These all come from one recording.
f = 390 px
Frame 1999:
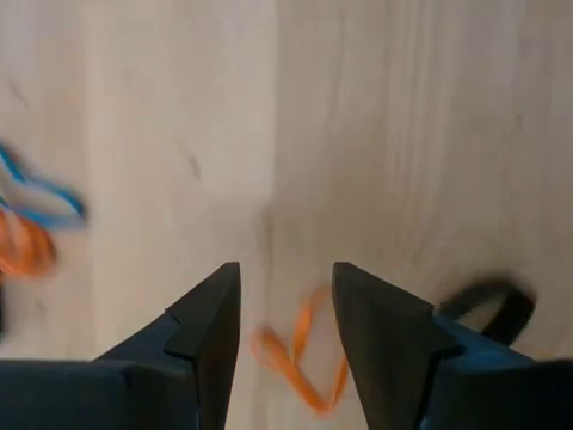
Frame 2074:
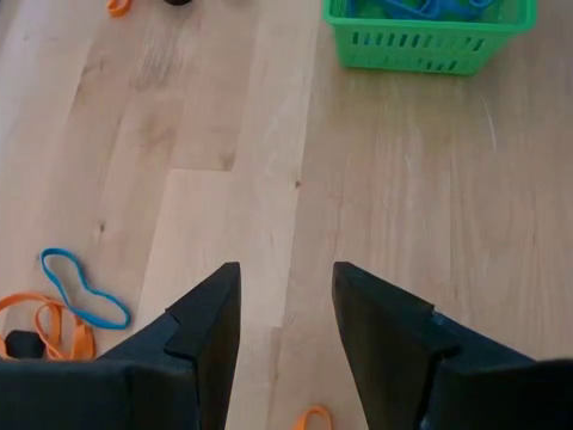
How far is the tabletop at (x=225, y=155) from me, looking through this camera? 27.0 cm
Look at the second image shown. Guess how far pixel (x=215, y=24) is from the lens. 30.7 cm
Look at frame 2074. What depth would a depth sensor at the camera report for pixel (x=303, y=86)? 28.2 cm
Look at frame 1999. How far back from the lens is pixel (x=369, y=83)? 16.4 cm
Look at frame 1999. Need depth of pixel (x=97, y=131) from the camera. 18.2 cm
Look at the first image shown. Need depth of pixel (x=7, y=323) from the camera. 20.1 cm
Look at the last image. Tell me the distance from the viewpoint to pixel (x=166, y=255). 25.1 cm
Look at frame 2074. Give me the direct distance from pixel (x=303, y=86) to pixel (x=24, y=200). 22.4 cm
